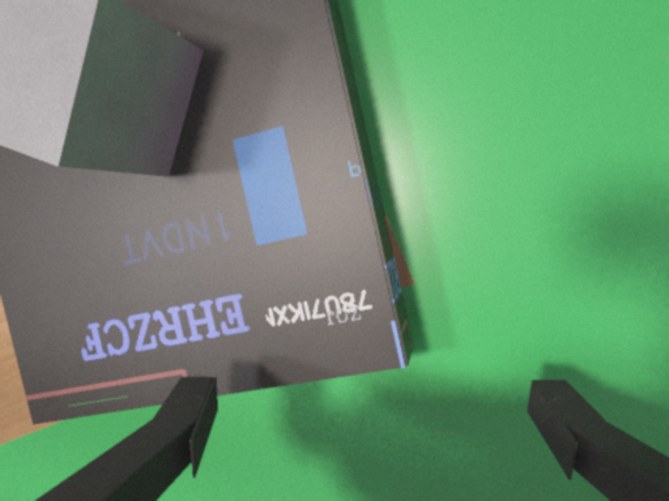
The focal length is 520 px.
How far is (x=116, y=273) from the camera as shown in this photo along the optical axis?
18.5 cm

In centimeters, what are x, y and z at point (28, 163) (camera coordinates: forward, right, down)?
(18.9, -11.1, -3.1)

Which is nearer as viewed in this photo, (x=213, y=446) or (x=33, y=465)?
(x=213, y=446)

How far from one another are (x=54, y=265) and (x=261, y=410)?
0.310 feet

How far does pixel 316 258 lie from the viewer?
16.8cm

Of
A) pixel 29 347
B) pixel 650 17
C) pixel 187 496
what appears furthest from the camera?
pixel 187 496

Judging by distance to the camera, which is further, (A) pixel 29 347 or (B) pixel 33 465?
(B) pixel 33 465

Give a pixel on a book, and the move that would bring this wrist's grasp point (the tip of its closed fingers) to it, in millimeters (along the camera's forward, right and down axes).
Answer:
[213, 235], offset (19, -52, -48)

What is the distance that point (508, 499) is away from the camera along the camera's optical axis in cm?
18.7

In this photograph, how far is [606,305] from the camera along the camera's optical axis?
174 millimetres

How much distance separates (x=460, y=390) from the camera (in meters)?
0.187

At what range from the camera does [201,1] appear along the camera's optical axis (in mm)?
169

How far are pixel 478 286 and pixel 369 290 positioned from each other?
4.3cm

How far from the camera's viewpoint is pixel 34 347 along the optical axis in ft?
0.640

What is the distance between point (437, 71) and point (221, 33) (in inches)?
2.88

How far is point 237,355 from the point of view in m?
0.177

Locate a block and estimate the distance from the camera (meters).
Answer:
[93,85], 0.129 meters

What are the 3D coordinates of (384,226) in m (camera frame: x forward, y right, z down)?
(0.180, 0.017, -0.008)

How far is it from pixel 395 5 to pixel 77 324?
160 mm
